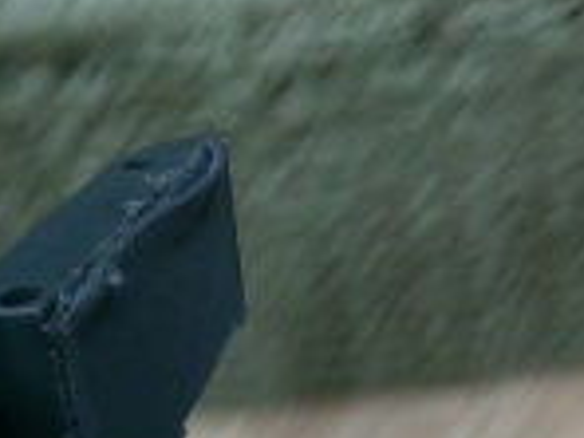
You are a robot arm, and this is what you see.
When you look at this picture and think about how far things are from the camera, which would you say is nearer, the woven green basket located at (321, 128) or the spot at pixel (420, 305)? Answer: The woven green basket located at (321, 128) sits closer.
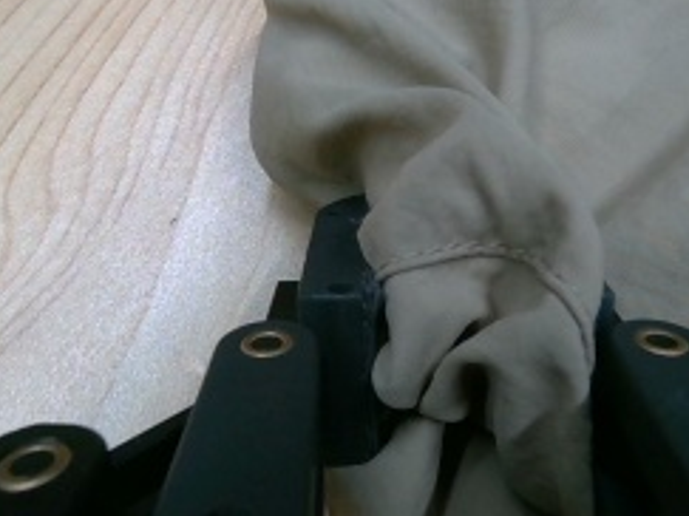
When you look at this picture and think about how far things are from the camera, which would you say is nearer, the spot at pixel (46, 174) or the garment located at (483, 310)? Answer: The garment located at (483, 310) sits closer.
